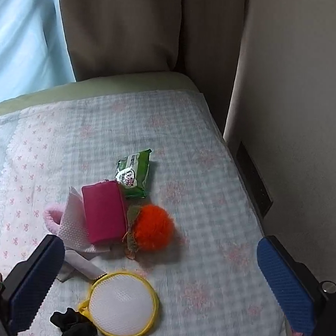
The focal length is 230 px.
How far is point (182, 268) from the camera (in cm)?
34.6
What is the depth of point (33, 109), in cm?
60.7
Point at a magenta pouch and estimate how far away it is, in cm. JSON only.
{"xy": [104, 212], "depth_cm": 36.0}
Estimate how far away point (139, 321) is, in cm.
28.3
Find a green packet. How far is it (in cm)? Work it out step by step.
Position in the image: (134, 172)
Opposite edges: (129, 200), (134, 153)
Span in pixels = sqrt((134 - 129)^2 + (200 - 153)^2) = 47 px
True span: about 9.1 cm
Distance = focal length * true span / span in pixels = 230 * 9.1 / 47 = 44.5 cm
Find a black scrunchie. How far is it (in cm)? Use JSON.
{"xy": [75, 326], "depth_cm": 25.8}
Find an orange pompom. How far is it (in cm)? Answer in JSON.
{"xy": [155, 228], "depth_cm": 33.4}
